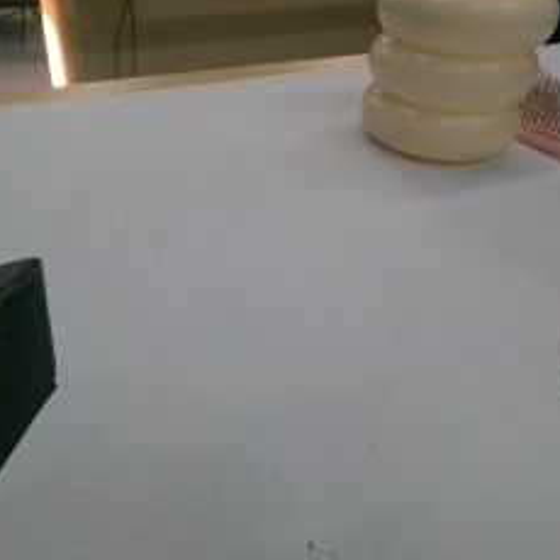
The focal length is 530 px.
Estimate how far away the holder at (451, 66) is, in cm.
31.3
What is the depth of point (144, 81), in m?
0.496
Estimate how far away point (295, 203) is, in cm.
29.8
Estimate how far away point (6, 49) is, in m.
2.916
